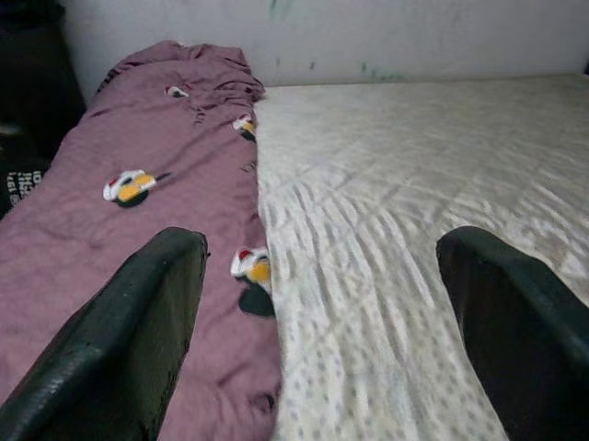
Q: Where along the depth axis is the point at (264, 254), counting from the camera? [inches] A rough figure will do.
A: It's about 21in away.
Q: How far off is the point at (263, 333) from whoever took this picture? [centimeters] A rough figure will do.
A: I'd estimate 42cm.
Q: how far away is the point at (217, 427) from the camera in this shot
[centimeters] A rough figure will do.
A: The point at (217, 427) sits about 33cm away.
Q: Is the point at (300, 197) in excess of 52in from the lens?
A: no
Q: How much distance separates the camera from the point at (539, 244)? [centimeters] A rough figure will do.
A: Roughly 58cm.
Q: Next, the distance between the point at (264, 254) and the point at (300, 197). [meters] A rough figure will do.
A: About 0.19m.
